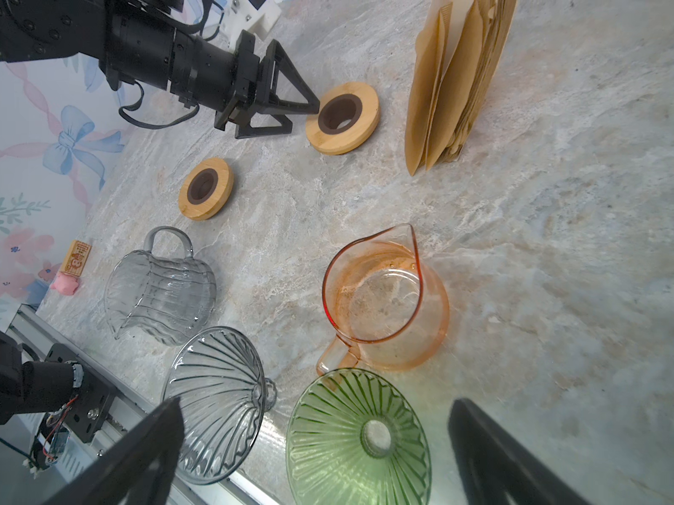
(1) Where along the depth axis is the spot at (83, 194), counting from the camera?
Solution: 628 millimetres from the camera.
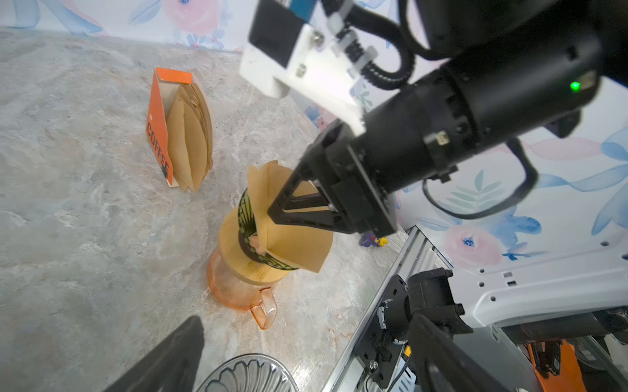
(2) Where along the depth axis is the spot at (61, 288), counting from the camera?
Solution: 237 millimetres from the camera.
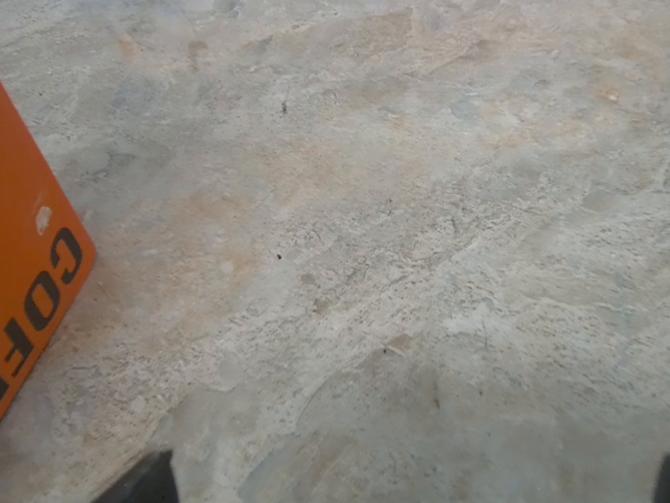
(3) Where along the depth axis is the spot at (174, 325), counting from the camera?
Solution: 210 millimetres from the camera.
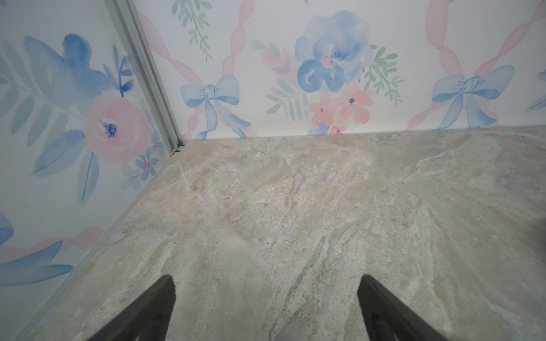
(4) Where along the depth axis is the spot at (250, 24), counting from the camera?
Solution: 383 millimetres from the camera.
